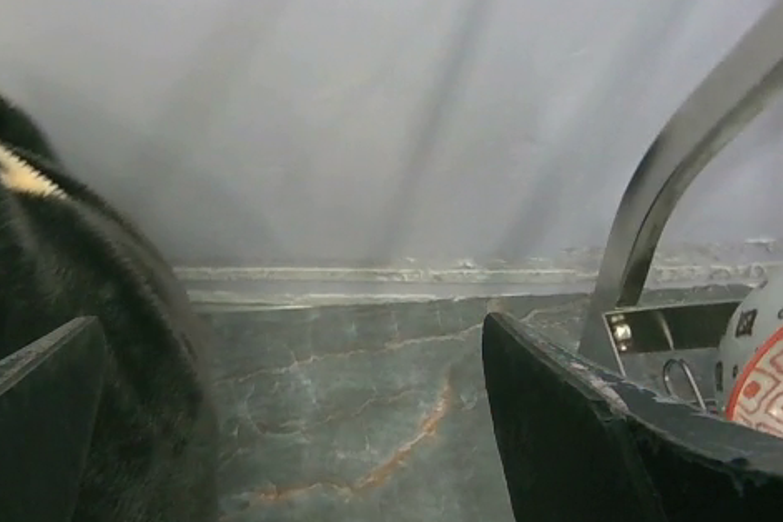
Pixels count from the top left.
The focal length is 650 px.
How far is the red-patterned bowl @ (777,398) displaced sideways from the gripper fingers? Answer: 19.2 centimeters right.
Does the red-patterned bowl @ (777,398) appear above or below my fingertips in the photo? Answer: Below.
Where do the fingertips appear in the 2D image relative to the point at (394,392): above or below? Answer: Above.
